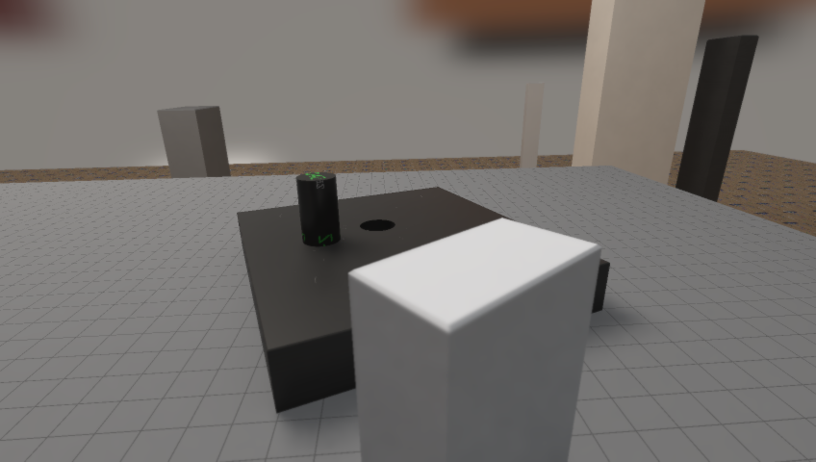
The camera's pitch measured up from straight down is 70 deg.
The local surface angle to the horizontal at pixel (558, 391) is 90 deg.
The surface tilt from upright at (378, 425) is 0 deg.
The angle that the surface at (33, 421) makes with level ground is 0 deg.
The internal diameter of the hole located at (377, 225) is 2.5 cm.
